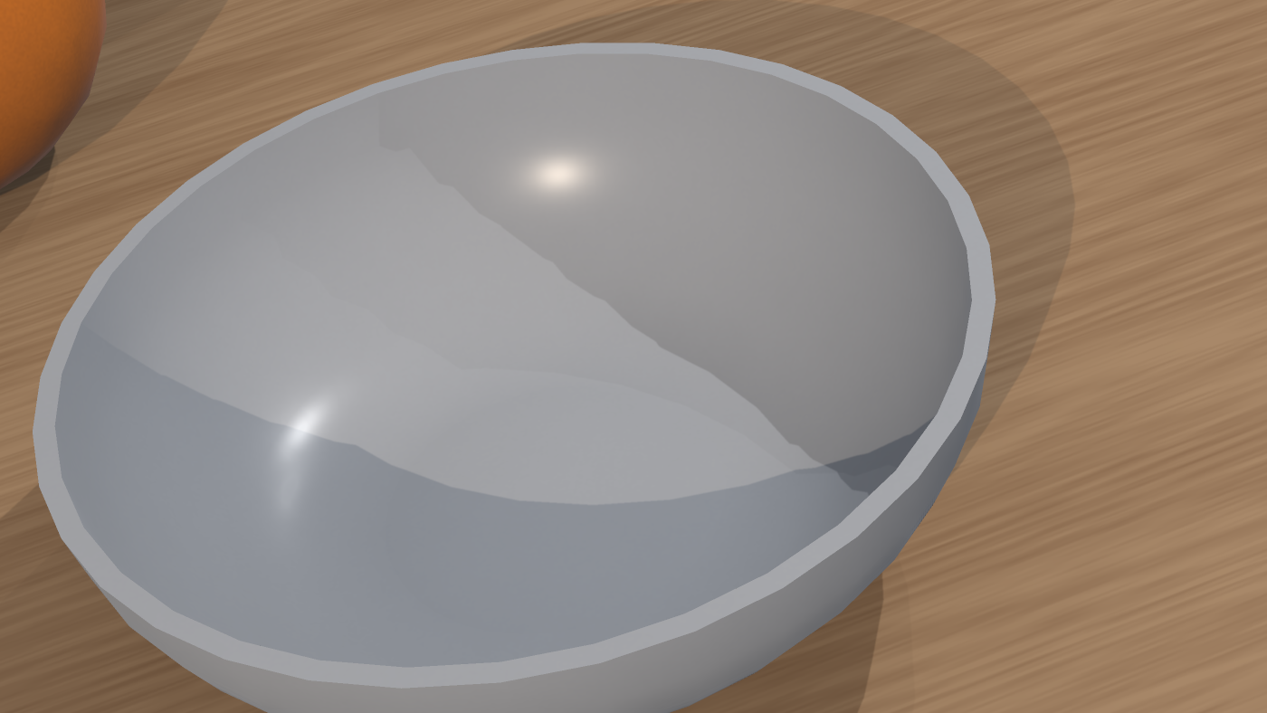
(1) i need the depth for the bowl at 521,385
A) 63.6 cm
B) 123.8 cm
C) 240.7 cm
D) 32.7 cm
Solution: D) 32.7 cm
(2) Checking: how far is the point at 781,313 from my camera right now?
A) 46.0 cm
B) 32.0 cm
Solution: B) 32.0 cm
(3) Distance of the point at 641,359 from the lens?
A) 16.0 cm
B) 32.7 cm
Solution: B) 32.7 cm
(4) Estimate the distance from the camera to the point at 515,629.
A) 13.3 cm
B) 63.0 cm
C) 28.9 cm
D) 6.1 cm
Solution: C) 28.9 cm
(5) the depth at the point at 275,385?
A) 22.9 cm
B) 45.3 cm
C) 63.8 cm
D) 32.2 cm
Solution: D) 32.2 cm
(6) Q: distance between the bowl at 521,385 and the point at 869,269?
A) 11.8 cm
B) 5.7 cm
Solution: B) 5.7 cm
